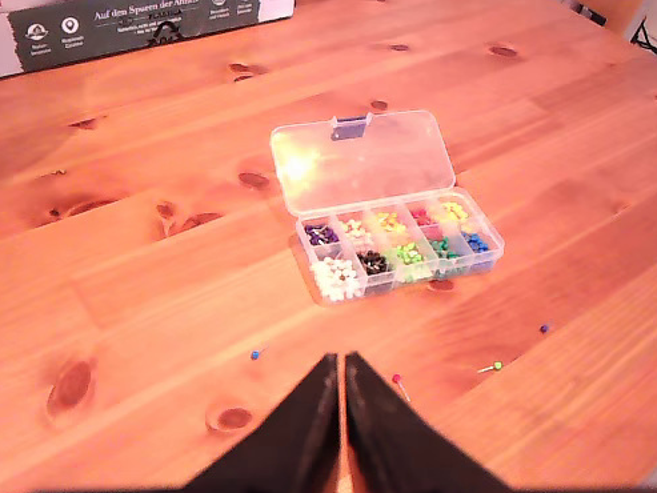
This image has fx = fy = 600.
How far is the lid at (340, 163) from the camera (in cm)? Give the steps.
True size ≈ 13.1 cm
Opposite edges: (277, 175), (444, 146)
Apparent size = √((444 − 277)² + (175 − 146)²) = 169 px
Depth = focal length × true size / apparent size = 600 × 13.1 / 169 = 46.5 cm
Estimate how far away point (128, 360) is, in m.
0.325
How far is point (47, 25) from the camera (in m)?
0.479
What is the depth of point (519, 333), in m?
0.369
